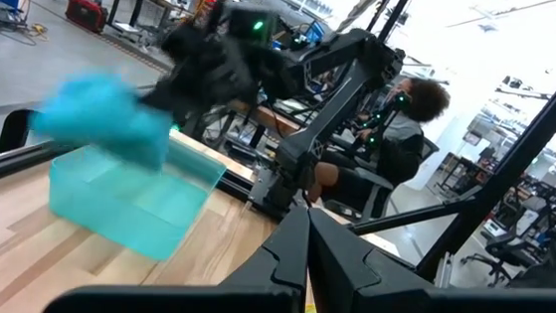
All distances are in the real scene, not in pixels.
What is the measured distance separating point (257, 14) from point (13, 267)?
15.78 inches

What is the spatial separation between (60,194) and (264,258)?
428 millimetres

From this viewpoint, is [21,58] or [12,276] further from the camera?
[21,58]

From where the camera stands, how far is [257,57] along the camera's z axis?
0.44 meters

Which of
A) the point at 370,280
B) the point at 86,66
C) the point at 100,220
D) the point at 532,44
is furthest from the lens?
the point at 532,44

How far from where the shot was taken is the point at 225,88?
406mm

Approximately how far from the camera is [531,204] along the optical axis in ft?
11.85

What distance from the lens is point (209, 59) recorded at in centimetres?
38.3

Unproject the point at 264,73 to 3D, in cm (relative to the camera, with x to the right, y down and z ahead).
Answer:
(-1.9, -11.5, 44.9)

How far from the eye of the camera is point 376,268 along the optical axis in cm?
6.4

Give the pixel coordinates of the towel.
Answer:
[101,116]

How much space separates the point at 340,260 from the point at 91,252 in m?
0.41

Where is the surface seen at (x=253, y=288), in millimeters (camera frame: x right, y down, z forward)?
(-3, 15, 36)

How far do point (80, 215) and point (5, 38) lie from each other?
3.88 m

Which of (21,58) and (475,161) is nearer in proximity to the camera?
(21,58)

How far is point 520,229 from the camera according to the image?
11.607 feet

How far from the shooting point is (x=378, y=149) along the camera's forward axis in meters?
0.65

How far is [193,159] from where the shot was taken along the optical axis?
2.185 feet
